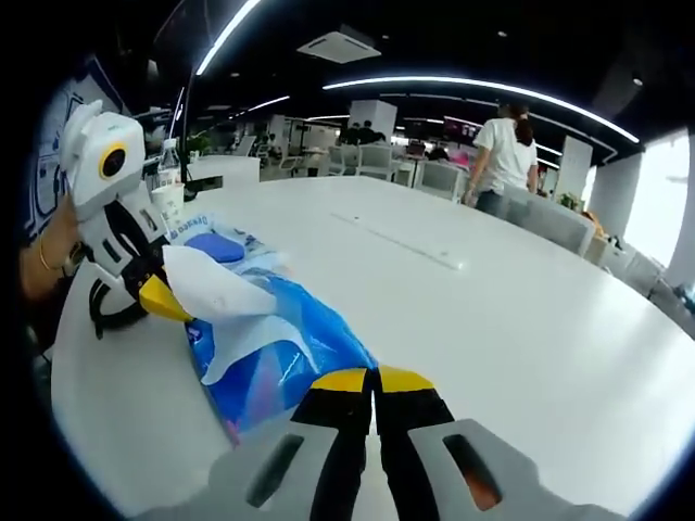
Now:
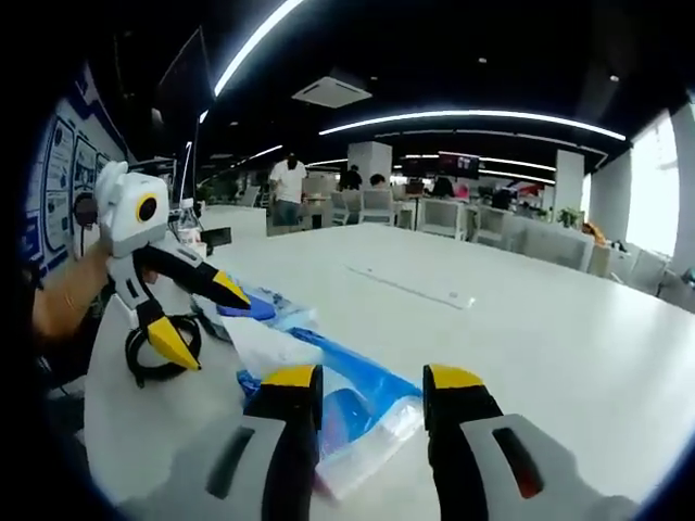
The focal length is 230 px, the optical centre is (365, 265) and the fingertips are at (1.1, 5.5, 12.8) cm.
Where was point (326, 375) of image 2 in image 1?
[270, 323]
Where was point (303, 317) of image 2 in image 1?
[272, 260]
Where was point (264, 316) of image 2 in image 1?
[232, 257]
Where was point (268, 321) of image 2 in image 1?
[234, 263]
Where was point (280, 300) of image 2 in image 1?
[253, 241]
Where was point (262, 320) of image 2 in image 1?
[226, 262]
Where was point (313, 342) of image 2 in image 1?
[270, 289]
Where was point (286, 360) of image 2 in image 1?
[226, 307]
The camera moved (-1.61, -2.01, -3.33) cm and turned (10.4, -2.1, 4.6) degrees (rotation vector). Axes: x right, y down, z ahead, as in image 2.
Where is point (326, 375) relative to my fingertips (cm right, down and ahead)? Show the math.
Match in image 1: (270, 323)
Lens distortion: small
Corrected for the turn = (270, 323) rotated by (-10.4, 2.1, -4.6) degrees = (281, 377)
Disparity in x = 281 - 326 = -45 px
Pixels from centre = 281 - 365 = -84 px
Depth = (focal length × move right - pixels from centre × move ahead) / disparity = (230 × (-1.61) - (-84) × (-3.33)) / (-45) = (-370.3 - 279.72) / (-45) = -650.02 / (-45) = 14.4 cm
Right of the camera ≈ -2.7 cm
Down from the camera ≈ 7.6 cm
Offset = (right, down, depth) - fingertips = (-2.7, 7.6, 14.4) - (1.1, 5.5, 12.8) = (-3.8, 2.1, 1.6) cm
Is that point where the fingertips would close? no
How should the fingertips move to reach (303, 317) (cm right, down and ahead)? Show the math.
Match in image 1: (272, 260)
Lens distortion: too large to triangulate
Estimated depth ≈ 29.0 cm
Right of the camera ≈ -8.2 cm
Down from the camera ≈ 6.9 cm
Offset = (right, down, depth) - fingertips = (-8.2, 6.9, 29.0) - (1.1, 5.5, 12.8) = (-9.3, 1.4, 16.2) cm
Is that point where the fingertips would close? no
